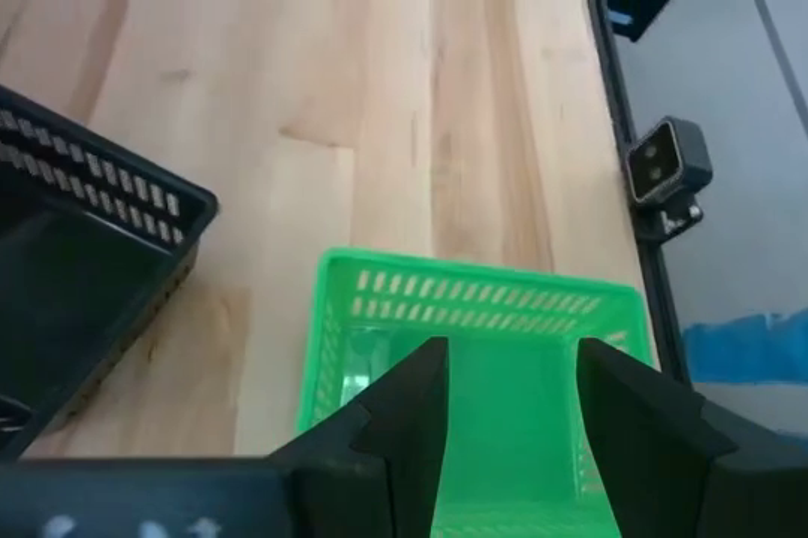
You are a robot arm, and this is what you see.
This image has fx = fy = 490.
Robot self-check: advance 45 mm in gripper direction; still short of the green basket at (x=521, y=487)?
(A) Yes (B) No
A
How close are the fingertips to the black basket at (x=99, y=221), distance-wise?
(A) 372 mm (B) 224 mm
B
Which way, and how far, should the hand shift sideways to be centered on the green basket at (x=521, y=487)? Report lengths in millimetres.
Right by 15 mm.
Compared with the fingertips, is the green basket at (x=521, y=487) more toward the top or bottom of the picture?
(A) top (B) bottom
B
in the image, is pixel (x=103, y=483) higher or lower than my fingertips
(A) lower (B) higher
A
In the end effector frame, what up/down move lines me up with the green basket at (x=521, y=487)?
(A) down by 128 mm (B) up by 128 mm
A
